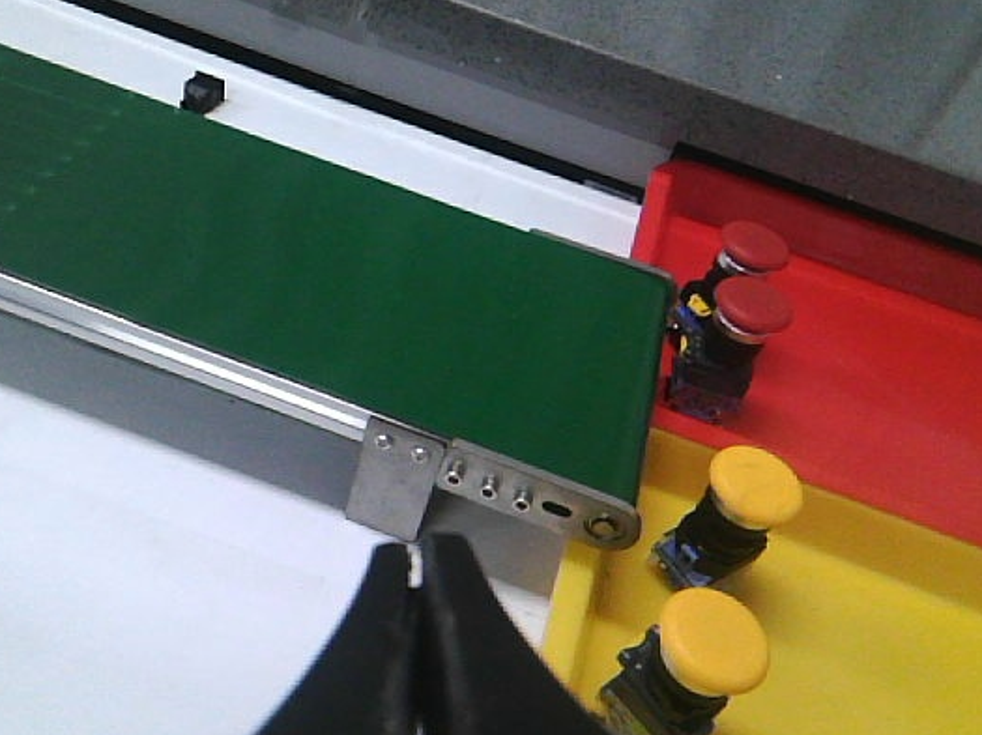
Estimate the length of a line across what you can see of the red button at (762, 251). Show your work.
Actual span: about 3.7 cm
Edges: (722, 228), (785, 264)
Span in pixels = sqrt((785 - 722)^2 + (264 - 228)^2) = 73 px
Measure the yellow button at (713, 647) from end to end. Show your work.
Actual span: about 3.5 cm
Edges: (713, 590), (713, 694)
Span in pixels = 694 - 590 = 104 px
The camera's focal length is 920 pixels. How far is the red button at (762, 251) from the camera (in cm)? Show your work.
Distance from the camera = focal length * actual span / span in pixels = 920 * 3.7 / 73 = 46.6 cm
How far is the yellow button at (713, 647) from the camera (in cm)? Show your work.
Distance from the camera = focal length * actual span / span in pixels = 920 * 3.5 / 104 = 31.0 cm
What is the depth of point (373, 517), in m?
0.402
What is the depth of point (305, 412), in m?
0.372
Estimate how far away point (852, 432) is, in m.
0.505
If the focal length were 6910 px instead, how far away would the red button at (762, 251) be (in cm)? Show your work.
Distance from the camera = focal length * actual span / span in pixels = 6910 * 3.7 / 73 = 350.2 cm
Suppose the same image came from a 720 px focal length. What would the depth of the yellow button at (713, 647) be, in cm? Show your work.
Distance from the camera = focal length * actual span / span in pixels = 720 * 3.5 / 104 = 24.2 cm
